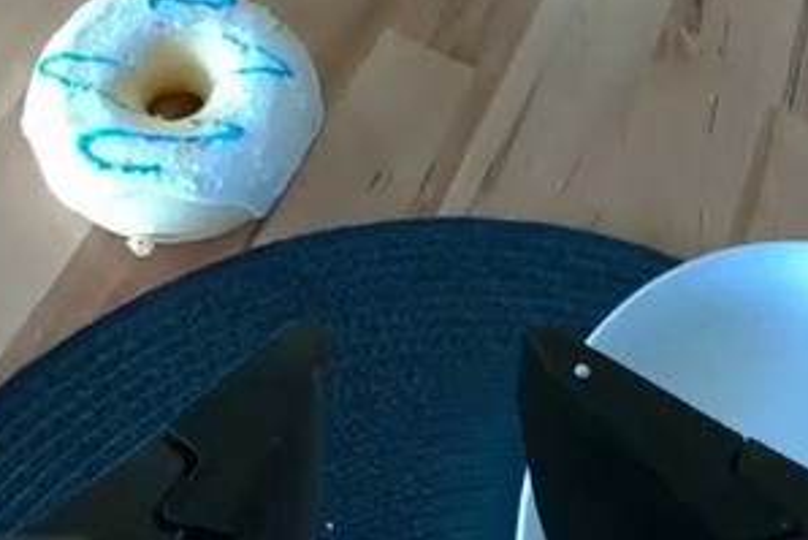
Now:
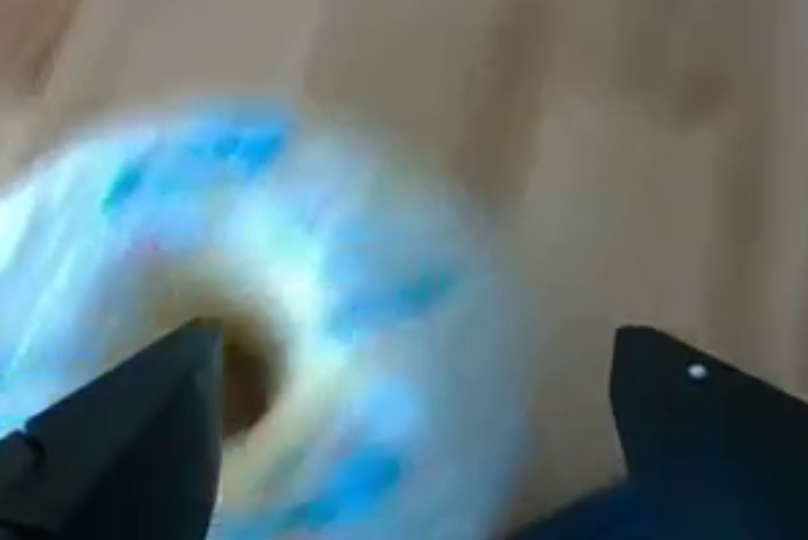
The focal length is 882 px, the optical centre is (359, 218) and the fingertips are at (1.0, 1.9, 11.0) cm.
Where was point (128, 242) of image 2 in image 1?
[150, 22]
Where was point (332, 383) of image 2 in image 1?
[228, 96]
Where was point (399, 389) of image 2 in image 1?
[258, 101]
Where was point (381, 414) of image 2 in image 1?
[245, 110]
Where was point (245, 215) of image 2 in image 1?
[207, 23]
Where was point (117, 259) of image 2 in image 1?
[144, 28]
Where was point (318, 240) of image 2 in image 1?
[239, 40]
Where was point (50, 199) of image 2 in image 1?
[119, 0]
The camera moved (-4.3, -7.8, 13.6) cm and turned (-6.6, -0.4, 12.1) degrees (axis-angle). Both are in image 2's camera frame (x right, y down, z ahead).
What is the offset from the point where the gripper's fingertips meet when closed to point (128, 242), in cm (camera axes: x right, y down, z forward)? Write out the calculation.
Same point in image 1: (150, 22)
Lens distortion: small
Corrected for the turn = (150, 22) rotated by (6.6, 0.4, -12.1) degrees = (102, -37)
Shift in y = -37 - 242 = -279 px
Pixels from centre = -37 - 218 = -255 px
Depth = (focal length * move down - pixels from centre * move ahead) / shift = (882 * (-7.8) - (-255) * 13.6) / (-279) = (-6879.6 - (-3468)) / (-279) = -3411.6 / (-279) = 12.2 cm
Right of the camera = (x - centre x) * depth / focal length = (128 - 359) * 12.2 / 882 = -3.2 cm
Down from the camera = (y - centre y) * depth / focal length = (242 - 218) * 12.2 / 882 = 0.3 cm
Offset = (right, down, depth) - fingertips = (-3.2, 0.3, 12.2) - (1.0, 1.9, 11.0) = (-4.2, -1.6, 1.2) cm
Between the fingers? no
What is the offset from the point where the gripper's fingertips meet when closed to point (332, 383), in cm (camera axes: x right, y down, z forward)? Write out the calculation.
Same point in image 1: (228, 96)
Lens distortion: small
Corrected for the turn = (228, 96) rotated by (6.6, 0.4, -12.1) degrees = (198, 22)
Shift in y = 22 - 383 = -361 px
Pixels from centre = 22 - 218 = -196 px
Depth = (focal length * move down - pixels from centre * move ahead) / shift = (882 * (-7.8) - (-196) * 13.6) / (-361) = (-6879.6 - (-2665.6)) / (-361) = -4214 / (-361) = 11.7 cm
Right of the camera = (x - centre x) * depth / focal length = (332 - 359) * 11.7 / 882 = -0.4 cm
Down from the camera = (y - centre y) * depth / focal length = (383 - 218) * 11.7 / 882 = 2.2 cm
Offset = (right, down, depth) - fingertips = (-0.4, 2.2, 11.7) - (1.0, 1.9, 11.0) = (-1.4, 0.3, 0.7) cm
Between the fingers? maybe
